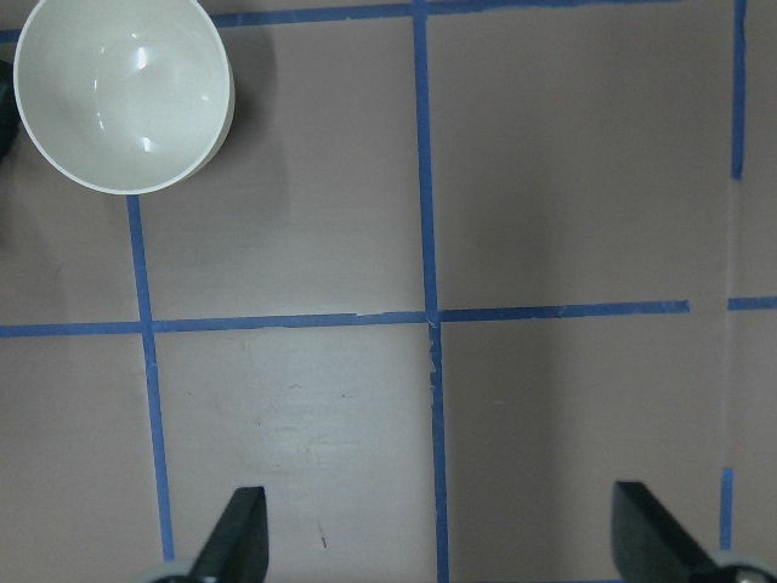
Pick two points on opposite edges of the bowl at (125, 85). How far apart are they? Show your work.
Physical size ≈ 15.2 cm
Opposite edges: (16, 97), (233, 97)
Size in the image = 233 - 16 = 217 px
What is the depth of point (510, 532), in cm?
48.8
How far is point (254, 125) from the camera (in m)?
0.455
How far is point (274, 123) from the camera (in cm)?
45.3
